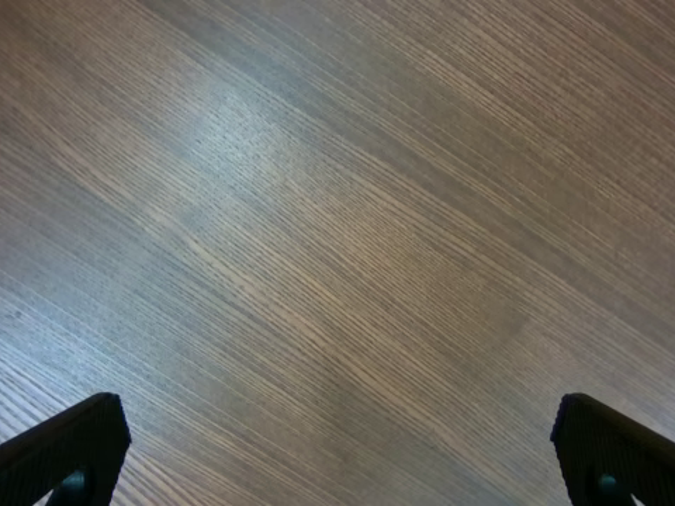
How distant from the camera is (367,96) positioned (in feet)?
0.91

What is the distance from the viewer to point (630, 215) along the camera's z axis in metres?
0.28

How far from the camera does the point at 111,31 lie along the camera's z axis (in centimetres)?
27.4

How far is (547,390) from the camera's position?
0.29 m

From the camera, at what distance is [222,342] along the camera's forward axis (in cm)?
28.7

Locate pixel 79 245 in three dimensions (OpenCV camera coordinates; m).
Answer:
(-0.159, -0.005, 0.283)

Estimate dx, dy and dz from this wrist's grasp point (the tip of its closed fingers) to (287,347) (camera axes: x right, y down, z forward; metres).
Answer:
(-0.032, 0.026, 0.193)

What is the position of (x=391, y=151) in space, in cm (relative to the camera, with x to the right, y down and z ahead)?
(3.3, -6.2, 27.9)

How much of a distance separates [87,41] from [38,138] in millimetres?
66

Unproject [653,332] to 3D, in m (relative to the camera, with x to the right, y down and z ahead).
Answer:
(0.203, 0.051, 0.287)

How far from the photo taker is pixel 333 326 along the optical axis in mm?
287

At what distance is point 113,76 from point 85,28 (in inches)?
1.28

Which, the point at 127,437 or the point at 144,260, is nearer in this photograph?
the point at 127,437

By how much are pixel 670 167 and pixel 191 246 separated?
30.2 centimetres

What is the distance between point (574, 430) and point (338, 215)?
8.19 inches

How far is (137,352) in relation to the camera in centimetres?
28.8

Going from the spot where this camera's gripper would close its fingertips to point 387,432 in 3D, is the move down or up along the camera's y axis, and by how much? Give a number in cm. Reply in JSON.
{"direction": "down", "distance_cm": 8.1}

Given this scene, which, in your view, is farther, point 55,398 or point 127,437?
point 55,398

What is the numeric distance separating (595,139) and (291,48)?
195 millimetres

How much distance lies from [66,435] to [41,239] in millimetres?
251

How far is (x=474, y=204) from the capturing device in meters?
0.28

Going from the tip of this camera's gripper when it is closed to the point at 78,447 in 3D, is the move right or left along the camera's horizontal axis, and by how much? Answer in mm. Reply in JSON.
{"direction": "left", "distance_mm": 46}

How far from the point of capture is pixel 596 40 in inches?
10.80

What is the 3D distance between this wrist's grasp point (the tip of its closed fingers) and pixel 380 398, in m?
0.20
